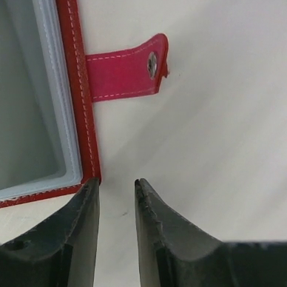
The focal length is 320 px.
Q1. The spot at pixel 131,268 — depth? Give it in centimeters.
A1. Approx. 17.0 cm.

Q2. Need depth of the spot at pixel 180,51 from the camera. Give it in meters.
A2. Approx. 0.156 m.

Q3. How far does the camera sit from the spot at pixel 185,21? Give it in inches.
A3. Approx. 6.1 in.

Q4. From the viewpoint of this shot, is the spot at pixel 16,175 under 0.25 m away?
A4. Yes.

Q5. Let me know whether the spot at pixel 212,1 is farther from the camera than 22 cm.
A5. No.

